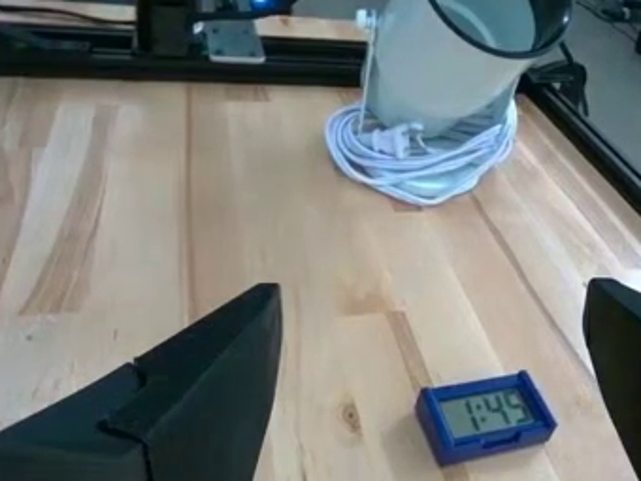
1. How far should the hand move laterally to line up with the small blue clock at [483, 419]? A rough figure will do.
Should be 0.03 metres right.
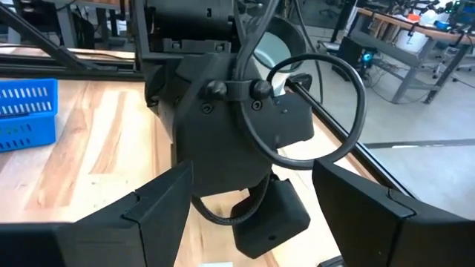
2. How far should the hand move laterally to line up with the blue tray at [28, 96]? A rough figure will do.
Should be 0.34 metres left.
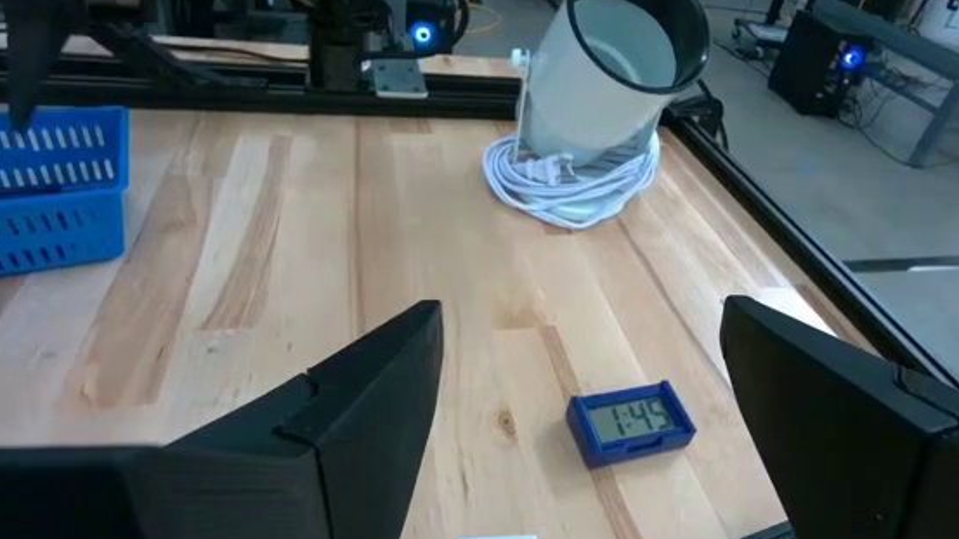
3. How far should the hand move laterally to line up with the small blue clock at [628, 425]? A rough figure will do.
Should be 0.03 metres right.
